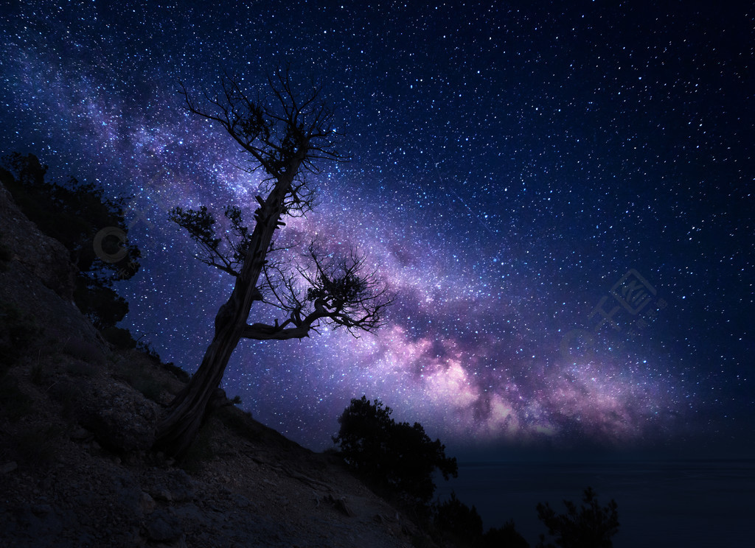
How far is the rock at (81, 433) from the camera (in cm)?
594.3
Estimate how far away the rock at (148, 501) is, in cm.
535.2
